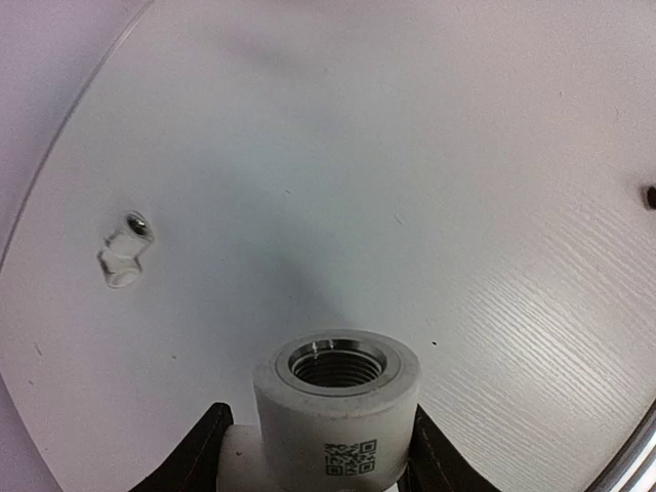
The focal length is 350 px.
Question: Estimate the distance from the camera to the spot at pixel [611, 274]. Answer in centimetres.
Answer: 18 centimetres

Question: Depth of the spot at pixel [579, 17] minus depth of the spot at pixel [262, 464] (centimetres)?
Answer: 14 centimetres

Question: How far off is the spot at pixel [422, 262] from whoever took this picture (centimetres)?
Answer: 23 centimetres

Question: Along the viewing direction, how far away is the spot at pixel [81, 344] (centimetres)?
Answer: 32 centimetres

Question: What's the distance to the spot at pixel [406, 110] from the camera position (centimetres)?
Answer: 25 centimetres

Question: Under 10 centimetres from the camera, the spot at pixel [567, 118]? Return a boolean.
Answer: false

